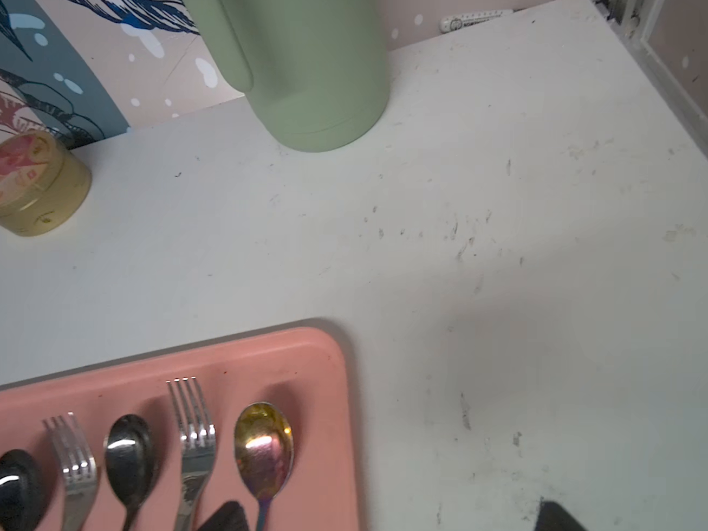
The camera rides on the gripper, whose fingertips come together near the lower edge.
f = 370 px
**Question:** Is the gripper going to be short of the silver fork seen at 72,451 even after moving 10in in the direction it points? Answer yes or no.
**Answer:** No

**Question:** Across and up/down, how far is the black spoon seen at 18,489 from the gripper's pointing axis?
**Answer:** 24.6cm to the left, 11.6cm down

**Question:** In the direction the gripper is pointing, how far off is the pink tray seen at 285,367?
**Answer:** 15.4cm

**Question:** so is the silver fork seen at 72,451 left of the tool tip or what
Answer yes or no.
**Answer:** Yes

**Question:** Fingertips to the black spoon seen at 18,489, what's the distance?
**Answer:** 29.0cm

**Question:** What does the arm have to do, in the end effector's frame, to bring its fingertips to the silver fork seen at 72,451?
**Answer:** 22.7cm to the left, 11.0cm down, 12.7cm forward

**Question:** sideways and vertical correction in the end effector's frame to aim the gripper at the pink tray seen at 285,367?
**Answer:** 7.5cm to the left, 6.1cm down

